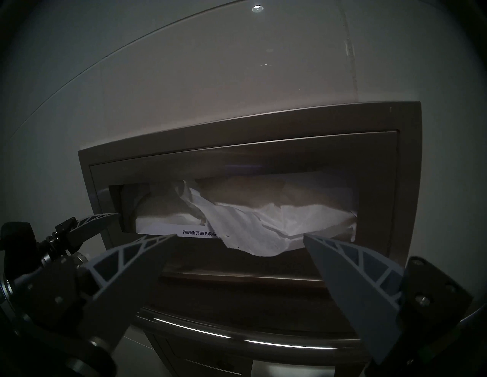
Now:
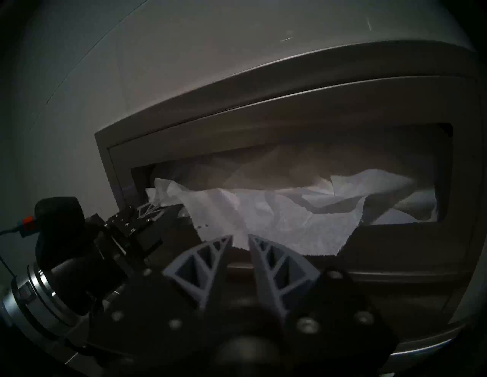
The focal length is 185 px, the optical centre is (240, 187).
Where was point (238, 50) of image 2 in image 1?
[200, 106]
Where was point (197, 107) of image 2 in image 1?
[167, 145]
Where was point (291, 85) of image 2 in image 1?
[235, 138]
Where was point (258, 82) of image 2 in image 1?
[213, 133]
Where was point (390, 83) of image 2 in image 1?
[305, 141]
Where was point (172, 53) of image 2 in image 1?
[149, 98]
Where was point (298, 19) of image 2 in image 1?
[245, 86]
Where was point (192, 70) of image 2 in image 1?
[164, 115]
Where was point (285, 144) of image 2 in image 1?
[234, 177]
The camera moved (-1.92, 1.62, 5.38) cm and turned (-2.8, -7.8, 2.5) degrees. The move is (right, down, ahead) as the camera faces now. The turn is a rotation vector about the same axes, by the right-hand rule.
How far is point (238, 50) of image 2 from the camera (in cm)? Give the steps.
Match in image 1: (200, 106)
Lens distortion: too large to triangulate
Depth by eye ≈ 13.9 cm
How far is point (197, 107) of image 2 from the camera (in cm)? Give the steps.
Match in image 1: (167, 145)
Lens distortion: small
With the camera's turn undone = (167, 145) rotated by (2.8, 7.8, -2.5) degrees = (192, 140)
Shift in y = 140 − 107 = 33 px
Pixels from centre = 140 − 187 = -47 px
Depth = (focal length × move down − pixels from centre × move ahead) ÷ shift = (185 × 1.62 − (-47) × 5.38) ÷ 33 = (299.7 − (-252.86)) ÷ 33 = 552.56 ÷ 33 = 16.7 cm
